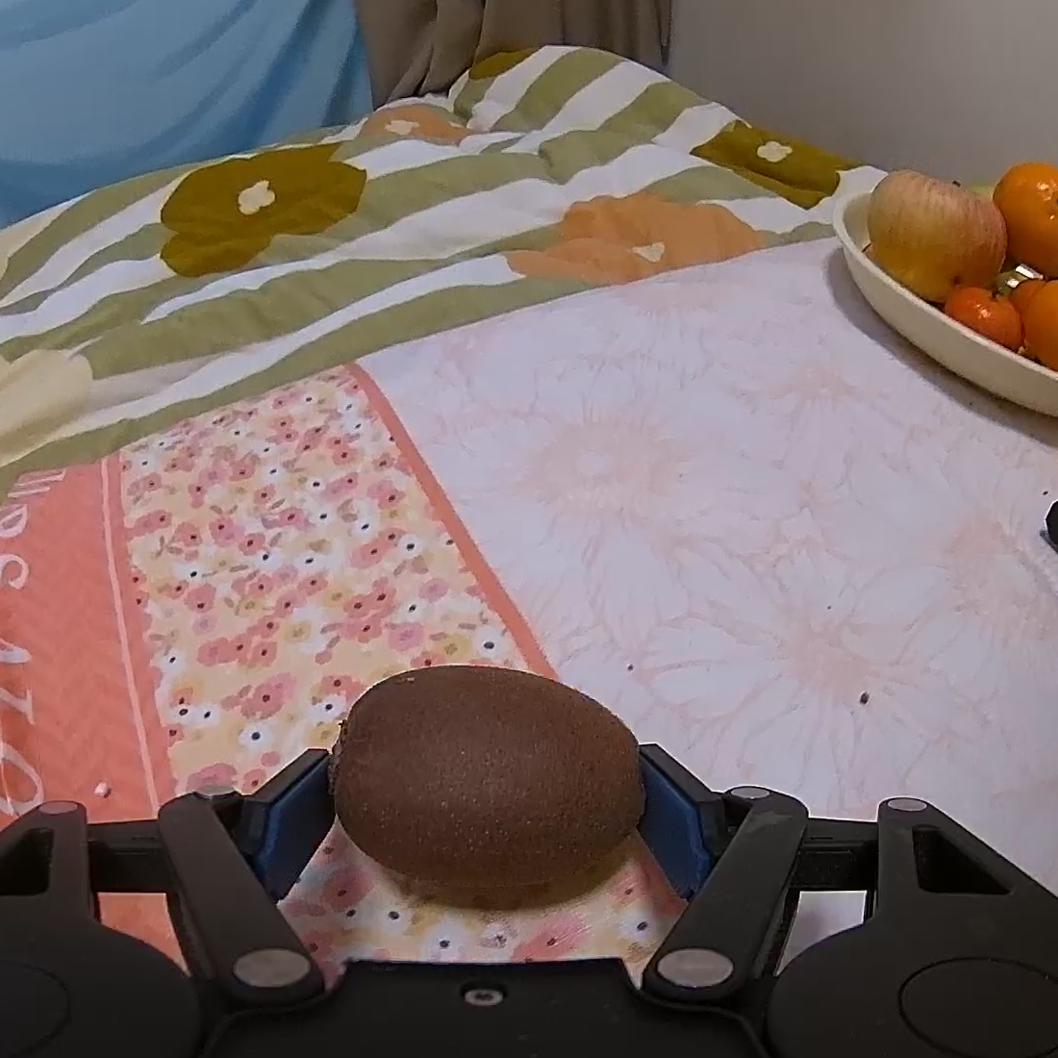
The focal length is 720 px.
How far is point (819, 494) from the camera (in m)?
0.223
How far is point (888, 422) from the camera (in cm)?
24.3
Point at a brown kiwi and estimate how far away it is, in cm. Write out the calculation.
Pixel: (488, 784)
Opposite edges: (328, 775), (644, 803)
Size in pixels = sqrt((644 - 328)^2 + (803 - 775)^2) = 317 px
Actual size ≈ 6.2 cm
Depth = focal length * actual size / size in pixels = 720 * 6.2 / 317 = 14.1 cm
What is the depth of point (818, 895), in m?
0.146
